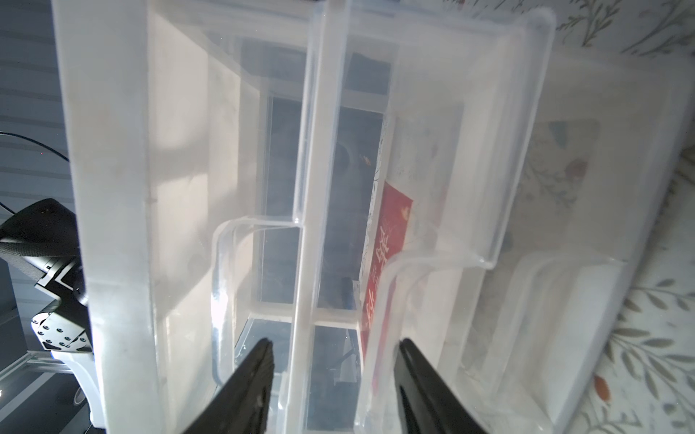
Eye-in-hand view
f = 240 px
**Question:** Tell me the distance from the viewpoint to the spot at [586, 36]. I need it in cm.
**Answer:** 13.5

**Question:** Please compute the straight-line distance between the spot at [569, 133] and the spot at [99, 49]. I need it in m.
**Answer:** 0.216

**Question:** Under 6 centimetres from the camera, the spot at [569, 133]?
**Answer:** no

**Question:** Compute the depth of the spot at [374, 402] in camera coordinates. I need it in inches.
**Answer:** 4.0

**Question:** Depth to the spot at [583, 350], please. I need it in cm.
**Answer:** 12.1

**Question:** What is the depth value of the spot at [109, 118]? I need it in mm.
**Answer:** 78

